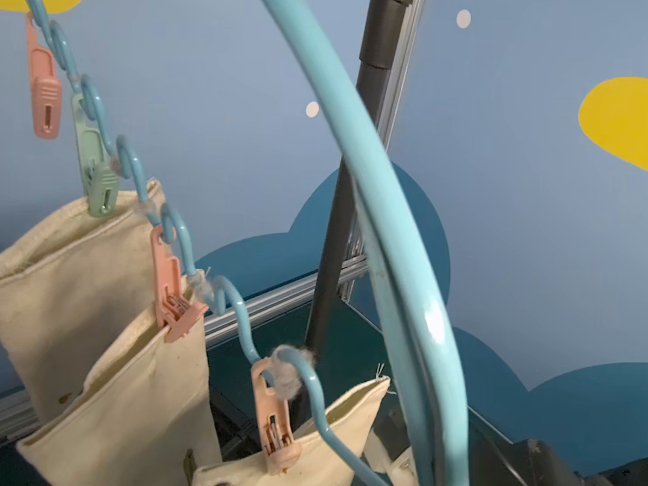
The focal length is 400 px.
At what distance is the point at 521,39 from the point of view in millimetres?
573

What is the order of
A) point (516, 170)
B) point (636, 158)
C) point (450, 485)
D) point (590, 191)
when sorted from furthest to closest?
point (516, 170) > point (590, 191) > point (636, 158) > point (450, 485)

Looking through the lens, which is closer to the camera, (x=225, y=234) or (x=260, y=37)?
(x=260, y=37)

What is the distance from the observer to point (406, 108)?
0.759m

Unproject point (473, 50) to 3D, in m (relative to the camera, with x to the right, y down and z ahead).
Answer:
(0.246, -0.295, 0.632)

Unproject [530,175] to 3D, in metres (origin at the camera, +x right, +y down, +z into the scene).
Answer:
(0.338, -0.103, 0.607)

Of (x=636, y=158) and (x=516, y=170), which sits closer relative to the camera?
(x=636, y=158)

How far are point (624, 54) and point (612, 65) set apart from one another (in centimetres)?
1.7

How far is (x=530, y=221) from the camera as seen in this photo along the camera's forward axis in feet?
2.050

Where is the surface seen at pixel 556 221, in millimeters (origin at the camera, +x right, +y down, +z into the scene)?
(377, -32, 593)

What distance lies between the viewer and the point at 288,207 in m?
0.766

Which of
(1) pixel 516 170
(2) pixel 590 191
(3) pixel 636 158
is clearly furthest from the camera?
(1) pixel 516 170

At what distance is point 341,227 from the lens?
37.8 cm

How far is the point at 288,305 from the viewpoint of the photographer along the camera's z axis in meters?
0.836

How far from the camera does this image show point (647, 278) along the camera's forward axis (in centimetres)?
51.2

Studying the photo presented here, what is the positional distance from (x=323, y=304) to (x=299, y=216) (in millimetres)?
388

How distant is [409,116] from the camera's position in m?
0.758

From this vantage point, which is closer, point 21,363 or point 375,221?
point 375,221

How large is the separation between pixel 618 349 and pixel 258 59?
0.680 meters

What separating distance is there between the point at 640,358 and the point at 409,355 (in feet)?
2.244

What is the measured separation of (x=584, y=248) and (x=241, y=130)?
21.58 inches

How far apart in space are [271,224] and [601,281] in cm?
56.7

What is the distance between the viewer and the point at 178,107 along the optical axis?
542 millimetres
